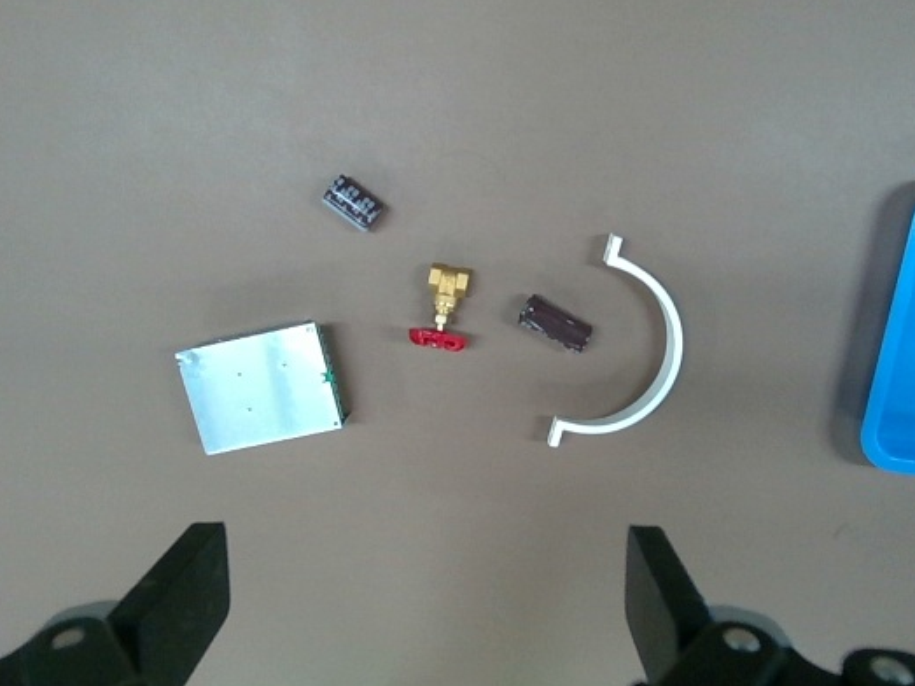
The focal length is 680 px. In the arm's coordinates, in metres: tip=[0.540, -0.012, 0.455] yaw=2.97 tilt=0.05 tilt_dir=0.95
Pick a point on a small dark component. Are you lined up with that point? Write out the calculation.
Small dark component: at (539, 315)
Going straight down, the gripper lands at: (469, 308)
Gap right in the picture ≈ 0.063 m
Gap up in the picture ≈ -0.005 m
Picture right, in the arm's axes = (cos(yaw), sin(yaw)) = (cos(2.97), sin(2.97)) = (-0.985, 0.171)
Picture up, in the arm's axes = (-sin(yaw), cos(yaw)) = (-0.171, -0.985)
Move = gap right × picture right + gap up × picture up = 0.063 × (-0.985, 0.171) + (-0.005) × (-0.171, -0.985) = (-0.061, 0.016) m
New position = tip + move = (0.540, -0.012) + (-0.061, 0.016) = (0.479, 0.004) m
Distance to move = √((-0.061)² + 0.016²) = 0.063 m
Lined up (within 0.02 m)? 0.063 ≥ 0.02, so no
